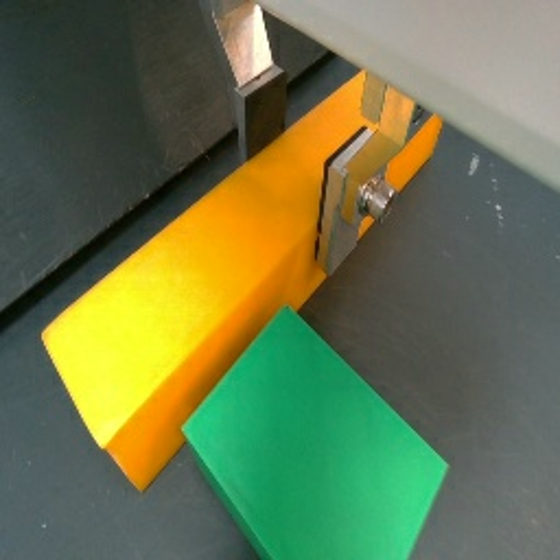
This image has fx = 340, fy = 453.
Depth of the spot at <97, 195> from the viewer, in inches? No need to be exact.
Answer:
6
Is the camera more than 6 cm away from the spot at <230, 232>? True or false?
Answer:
True
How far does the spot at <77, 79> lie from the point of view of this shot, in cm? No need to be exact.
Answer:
15
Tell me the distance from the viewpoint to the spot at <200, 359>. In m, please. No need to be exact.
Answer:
0.10
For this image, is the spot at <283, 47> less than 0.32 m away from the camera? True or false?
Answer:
True
